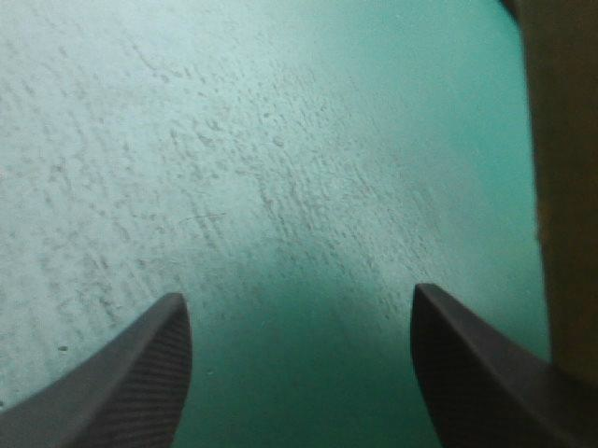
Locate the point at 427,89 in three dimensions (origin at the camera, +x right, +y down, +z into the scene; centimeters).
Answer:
(14.1, -12.0, 49.8)

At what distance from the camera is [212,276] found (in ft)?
0.864

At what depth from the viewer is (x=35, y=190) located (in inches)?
9.31

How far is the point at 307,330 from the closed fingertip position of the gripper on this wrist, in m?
0.166

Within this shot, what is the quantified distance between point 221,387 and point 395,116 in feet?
0.989

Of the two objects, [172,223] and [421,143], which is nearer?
[172,223]

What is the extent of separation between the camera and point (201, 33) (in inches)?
14.11

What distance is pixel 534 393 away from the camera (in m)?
0.070

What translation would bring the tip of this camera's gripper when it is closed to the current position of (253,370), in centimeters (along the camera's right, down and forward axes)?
(-2.4, 6.0, 12.9)

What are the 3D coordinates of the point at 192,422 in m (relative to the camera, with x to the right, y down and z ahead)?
(-0.049, 0.106, 0.222)

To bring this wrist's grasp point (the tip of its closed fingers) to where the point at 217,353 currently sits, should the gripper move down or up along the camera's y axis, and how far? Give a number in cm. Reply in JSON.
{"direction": "down", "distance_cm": 4.9}

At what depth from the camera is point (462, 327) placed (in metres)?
0.093

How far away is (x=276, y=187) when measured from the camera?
32.0 centimetres

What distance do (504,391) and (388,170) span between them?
0.331 meters

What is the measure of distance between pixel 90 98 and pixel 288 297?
16.9 centimetres

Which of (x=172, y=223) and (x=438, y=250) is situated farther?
(x=438, y=250)

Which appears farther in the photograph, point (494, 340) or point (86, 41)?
point (86, 41)

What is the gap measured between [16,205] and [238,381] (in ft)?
0.465

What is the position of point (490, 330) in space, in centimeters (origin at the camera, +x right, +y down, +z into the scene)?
(3.8, 2.6, 9.2)

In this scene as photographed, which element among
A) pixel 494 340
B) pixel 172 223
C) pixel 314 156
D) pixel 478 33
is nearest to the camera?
pixel 494 340

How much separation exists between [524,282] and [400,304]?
15.8cm

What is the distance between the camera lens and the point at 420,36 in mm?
552

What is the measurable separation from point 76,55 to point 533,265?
41.5cm

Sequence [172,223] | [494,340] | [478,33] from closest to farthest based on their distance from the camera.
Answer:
[494,340]
[172,223]
[478,33]

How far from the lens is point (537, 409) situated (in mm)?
65

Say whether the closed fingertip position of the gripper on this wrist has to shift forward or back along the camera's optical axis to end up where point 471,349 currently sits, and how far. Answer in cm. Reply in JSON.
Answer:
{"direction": "back", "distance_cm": 3.5}

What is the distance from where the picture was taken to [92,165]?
0.259 meters
